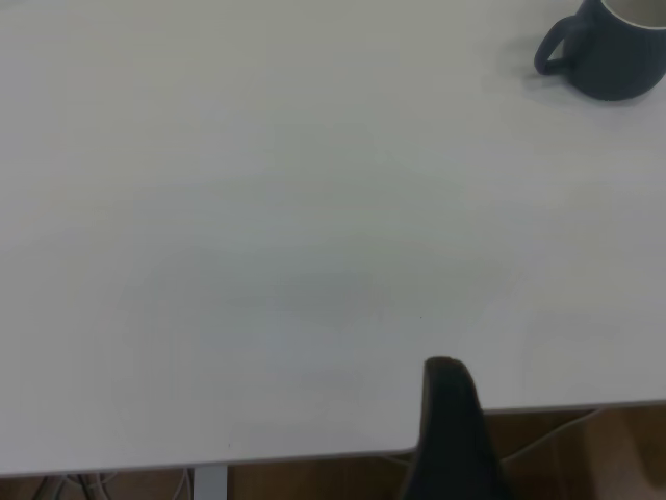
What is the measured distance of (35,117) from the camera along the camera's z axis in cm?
57.1

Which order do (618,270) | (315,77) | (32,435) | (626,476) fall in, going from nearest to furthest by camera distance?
(32,435)
(618,270)
(315,77)
(626,476)

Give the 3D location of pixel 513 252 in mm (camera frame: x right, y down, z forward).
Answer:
(140, -4, 515)

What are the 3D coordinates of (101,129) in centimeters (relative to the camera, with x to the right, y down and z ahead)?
(-21.0, -11.3, 56.5)

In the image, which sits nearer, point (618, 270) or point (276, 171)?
point (618, 270)

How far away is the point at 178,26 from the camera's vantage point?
616 mm

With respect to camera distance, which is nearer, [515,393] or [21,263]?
[515,393]

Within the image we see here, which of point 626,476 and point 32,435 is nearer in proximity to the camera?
point 32,435

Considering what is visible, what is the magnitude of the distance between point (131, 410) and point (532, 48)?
1.555 ft

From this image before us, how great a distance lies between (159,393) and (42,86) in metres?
0.312

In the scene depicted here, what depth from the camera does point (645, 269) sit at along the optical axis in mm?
509

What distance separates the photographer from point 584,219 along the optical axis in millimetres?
528

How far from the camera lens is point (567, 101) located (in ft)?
1.901

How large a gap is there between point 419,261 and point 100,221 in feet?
0.865

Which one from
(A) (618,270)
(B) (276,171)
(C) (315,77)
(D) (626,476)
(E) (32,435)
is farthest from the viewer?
(D) (626,476)

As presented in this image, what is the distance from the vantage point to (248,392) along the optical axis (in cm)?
46.8

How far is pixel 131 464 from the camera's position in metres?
0.448

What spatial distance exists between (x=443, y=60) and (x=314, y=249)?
0.228m

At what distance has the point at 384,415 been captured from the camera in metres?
0.460

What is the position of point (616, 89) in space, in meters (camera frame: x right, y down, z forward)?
(0.240, -0.147, 0.559)

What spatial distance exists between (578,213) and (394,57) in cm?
22.1

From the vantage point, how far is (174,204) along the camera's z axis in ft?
1.752

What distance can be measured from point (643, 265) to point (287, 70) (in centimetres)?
35.1
